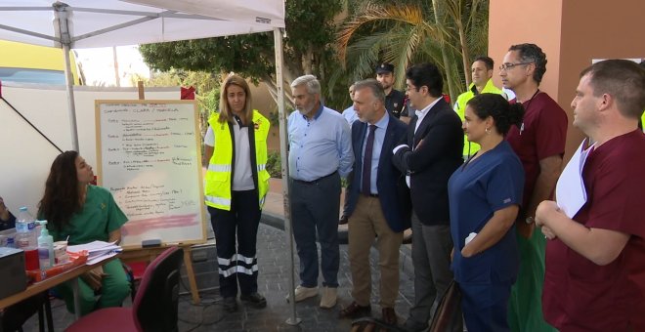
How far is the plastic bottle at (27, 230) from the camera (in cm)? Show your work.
Opposite edges: (26, 206), (28, 248)
Real size ≈ 23.1 cm
Size in pixels = sqrt((28 - 26)^2 + (248 - 206)^2) = 42 px
Focal length ≈ 450 px
Distance from the camera = focal length * real size / size in pixels = 450 * 23.1 / 42 = 247.5 cm
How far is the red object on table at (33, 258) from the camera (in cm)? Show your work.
Opposite edges: (32, 249), (32, 270)
Real size ≈ 11.5 cm
Size in pixels = 270 - 249 = 21 px
Distance from the camera = focal length * real size / size in pixels = 450 * 11.5 / 21 = 246.4 cm
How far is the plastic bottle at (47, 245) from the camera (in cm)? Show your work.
Opposite edges: (43, 220), (47, 269)
Real size ≈ 27.5 cm
Size in pixels = sqrt((47 - 43)^2 + (269 - 220)^2) = 49 px
Distance from the camera = focal length * real size / size in pixels = 450 * 27.5 / 49 = 252.6 cm
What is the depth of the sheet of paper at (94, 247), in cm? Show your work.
Opposite edges: (67, 247), (120, 246)
Real size ≈ 34.8 cm
Size in pixels = sqrt((120 - 67)^2 + (247 - 246)^2) = 53 px
Distance from the camera = focal length * real size / size in pixels = 450 * 34.8 / 53 = 295.5 cm
